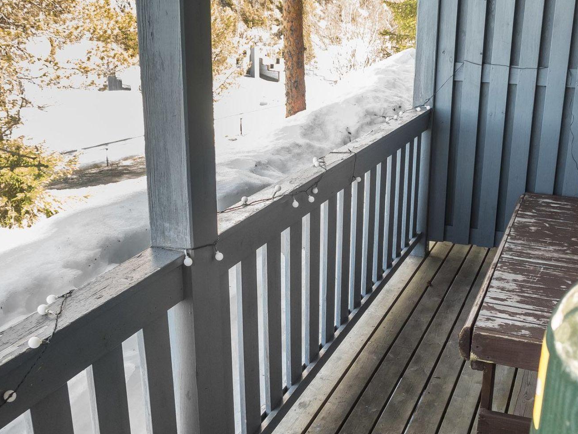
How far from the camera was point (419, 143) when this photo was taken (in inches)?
158

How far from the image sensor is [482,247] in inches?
172

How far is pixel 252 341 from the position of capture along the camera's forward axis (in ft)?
7.08

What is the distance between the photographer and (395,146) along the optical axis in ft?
11.2

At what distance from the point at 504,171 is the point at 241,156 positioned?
3150 millimetres

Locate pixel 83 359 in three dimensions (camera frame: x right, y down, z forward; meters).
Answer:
(-0.41, 0.29, 1.37)

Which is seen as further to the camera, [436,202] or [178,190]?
[436,202]

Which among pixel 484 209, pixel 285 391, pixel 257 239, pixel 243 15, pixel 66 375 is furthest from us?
pixel 243 15

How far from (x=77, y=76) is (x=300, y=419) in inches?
112

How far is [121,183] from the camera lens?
477 cm

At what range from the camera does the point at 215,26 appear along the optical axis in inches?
303

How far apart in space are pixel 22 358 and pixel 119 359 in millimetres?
320

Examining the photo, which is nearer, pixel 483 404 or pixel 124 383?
pixel 124 383

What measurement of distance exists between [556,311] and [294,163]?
598cm

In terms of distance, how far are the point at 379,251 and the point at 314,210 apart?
3.38 ft

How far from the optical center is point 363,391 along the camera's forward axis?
276cm

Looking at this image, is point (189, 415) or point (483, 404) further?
point (483, 404)

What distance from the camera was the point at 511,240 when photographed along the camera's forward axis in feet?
10.1

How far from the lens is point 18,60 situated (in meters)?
4.07

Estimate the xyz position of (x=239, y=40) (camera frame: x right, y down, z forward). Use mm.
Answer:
(-549, -1998, 7654)

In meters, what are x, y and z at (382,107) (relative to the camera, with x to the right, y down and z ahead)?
(1.20, -1.39, 8.38)

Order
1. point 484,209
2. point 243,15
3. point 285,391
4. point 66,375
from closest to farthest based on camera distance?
point 66,375 → point 285,391 → point 484,209 → point 243,15

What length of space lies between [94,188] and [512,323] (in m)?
3.22
